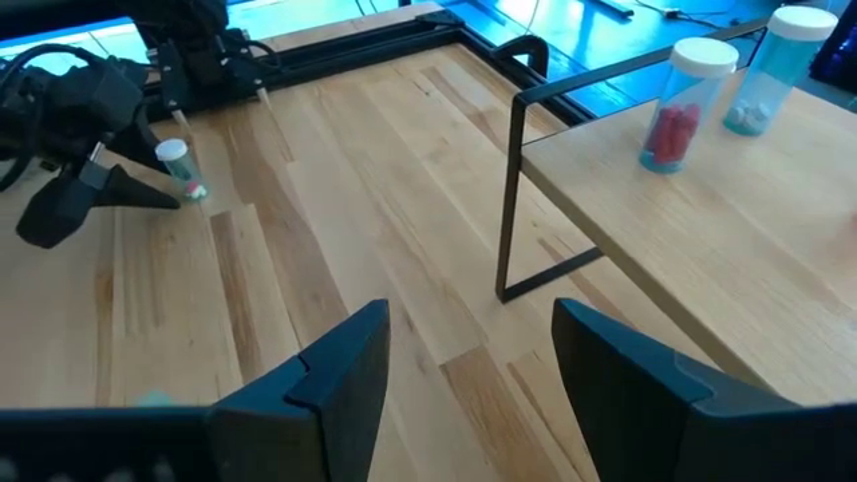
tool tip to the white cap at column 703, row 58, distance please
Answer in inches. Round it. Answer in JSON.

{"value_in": 7}

